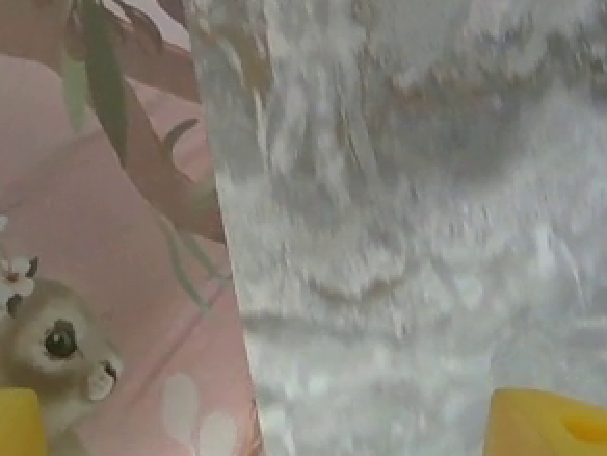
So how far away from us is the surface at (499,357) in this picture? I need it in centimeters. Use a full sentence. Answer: The picture puts the surface at (499,357) at a depth of 29.9 cm.
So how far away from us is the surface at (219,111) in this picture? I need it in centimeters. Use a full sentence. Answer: The picture puts the surface at (219,111) at a depth of 21.8 cm.
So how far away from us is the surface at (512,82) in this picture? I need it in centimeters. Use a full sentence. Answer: The picture puts the surface at (512,82) at a depth of 30.5 cm.
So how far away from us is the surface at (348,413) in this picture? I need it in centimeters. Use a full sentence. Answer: The picture puts the surface at (348,413) at a depth of 25.1 cm.
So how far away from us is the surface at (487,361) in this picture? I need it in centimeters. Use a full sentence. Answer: The picture puts the surface at (487,361) at a depth of 29.4 cm.
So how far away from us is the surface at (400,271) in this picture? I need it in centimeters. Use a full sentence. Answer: The picture puts the surface at (400,271) at a depth of 26.6 cm.
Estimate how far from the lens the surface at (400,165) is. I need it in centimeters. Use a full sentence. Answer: Relative to the camera, the surface at (400,165) sits at a depth of 26.5 cm.
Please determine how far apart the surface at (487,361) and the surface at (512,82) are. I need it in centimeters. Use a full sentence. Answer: The surface at (512,82) lies at a distance from the surface at (487,361) of about 10.1 cm.
